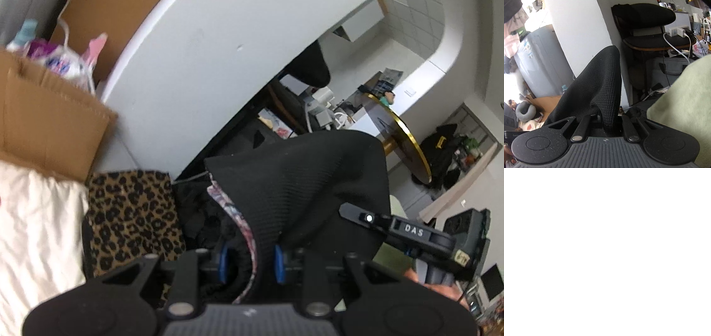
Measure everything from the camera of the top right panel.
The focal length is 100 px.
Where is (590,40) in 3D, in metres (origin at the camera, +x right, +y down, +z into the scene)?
(-0.065, -0.195, 0.368)

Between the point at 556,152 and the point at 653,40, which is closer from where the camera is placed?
the point at 556,152

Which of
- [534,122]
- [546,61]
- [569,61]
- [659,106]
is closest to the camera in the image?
[659,106]

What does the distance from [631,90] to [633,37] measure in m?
0.383

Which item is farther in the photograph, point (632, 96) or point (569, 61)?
point (632, 96)

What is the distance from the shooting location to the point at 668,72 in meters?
0.496

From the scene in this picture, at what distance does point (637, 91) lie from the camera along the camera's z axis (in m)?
0.756

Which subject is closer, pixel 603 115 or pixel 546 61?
pixel 603 115

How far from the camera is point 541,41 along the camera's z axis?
584mm

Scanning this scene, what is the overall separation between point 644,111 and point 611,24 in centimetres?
45.9

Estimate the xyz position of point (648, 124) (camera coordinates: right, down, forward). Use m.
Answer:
(0.037, 0.032, 0.076)

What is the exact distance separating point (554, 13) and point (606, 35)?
284mm

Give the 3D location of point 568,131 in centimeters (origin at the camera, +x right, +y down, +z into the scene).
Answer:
(-2.9, 3.3, 6.4)

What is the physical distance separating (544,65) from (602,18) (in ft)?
1.904

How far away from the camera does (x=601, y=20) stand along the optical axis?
0.309 m

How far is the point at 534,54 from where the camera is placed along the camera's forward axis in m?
0.559

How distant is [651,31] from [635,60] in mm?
333

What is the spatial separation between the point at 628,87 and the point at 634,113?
7.54 inches

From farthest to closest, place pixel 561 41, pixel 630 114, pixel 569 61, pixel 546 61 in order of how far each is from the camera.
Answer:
1. pixel 546 61
2. pixel 630 114
3. pixel 569 61
4. pixel 561 41

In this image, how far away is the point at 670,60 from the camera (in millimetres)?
473

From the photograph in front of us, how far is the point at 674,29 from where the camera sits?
0.382m

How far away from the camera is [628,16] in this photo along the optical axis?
0.593 metres

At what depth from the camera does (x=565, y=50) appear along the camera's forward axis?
41.2cm
